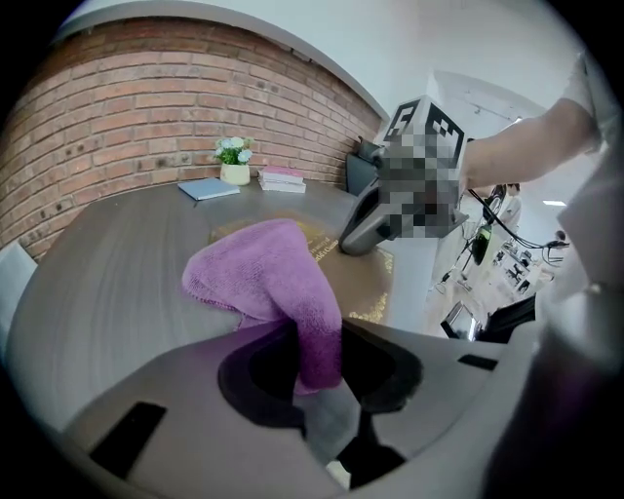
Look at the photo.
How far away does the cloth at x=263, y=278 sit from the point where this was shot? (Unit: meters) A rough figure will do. 0.09 m
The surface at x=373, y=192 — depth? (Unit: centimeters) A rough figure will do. 18 cm
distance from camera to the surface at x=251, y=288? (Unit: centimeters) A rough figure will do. 10 cm
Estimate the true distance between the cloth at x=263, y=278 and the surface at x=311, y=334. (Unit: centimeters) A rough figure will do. 5 cm
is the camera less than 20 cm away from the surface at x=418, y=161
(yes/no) yes
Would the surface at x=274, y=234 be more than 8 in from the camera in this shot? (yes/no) no
